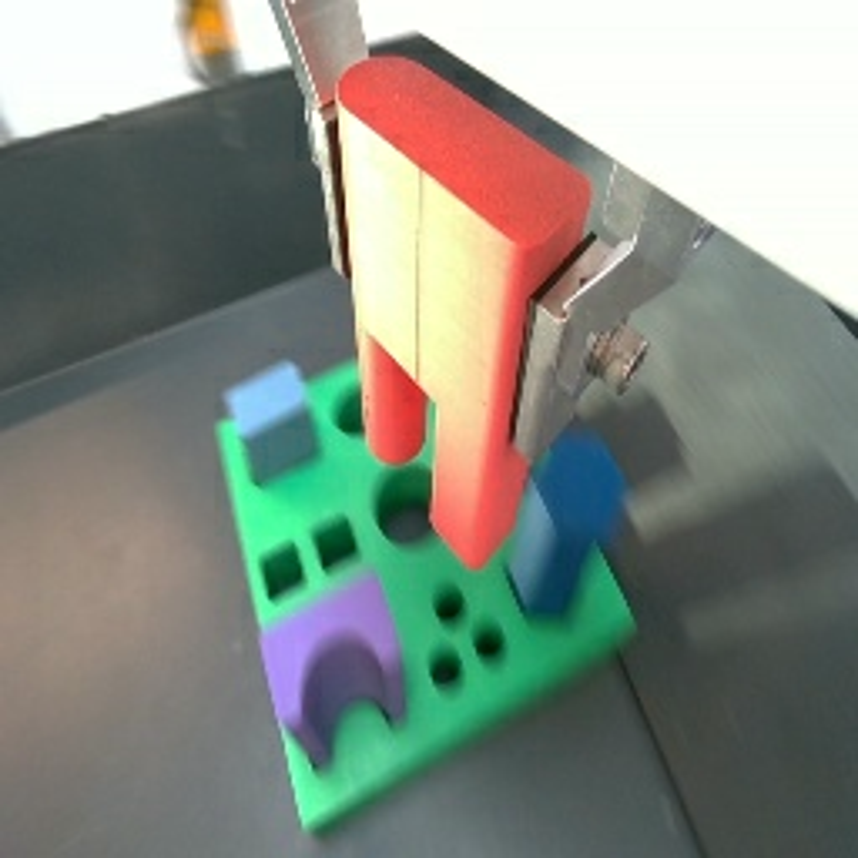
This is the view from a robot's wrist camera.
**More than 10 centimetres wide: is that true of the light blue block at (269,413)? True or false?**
false

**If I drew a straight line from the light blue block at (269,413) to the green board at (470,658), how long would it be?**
18.0 centimetres

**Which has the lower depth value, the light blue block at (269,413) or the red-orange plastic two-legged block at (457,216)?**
the red-orange plastic two-legged block

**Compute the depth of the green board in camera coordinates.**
33.5 centimetres

